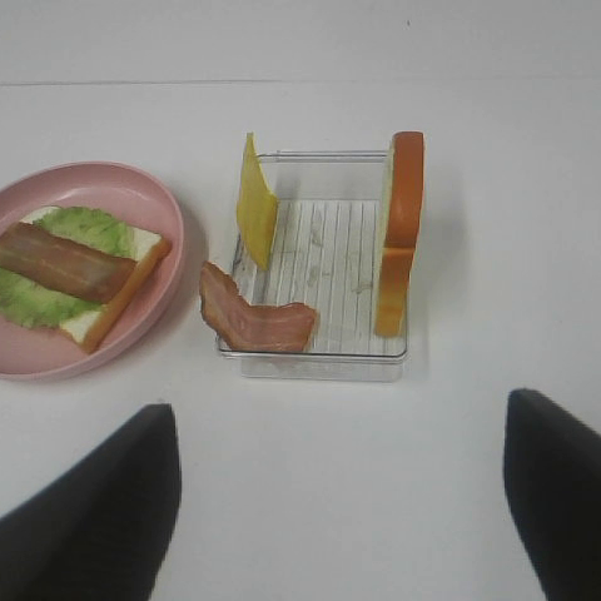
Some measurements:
Question: Is the bread slice at 402,190 or the tray at 324,253 nearer my end effector?
Answer: the bread slice

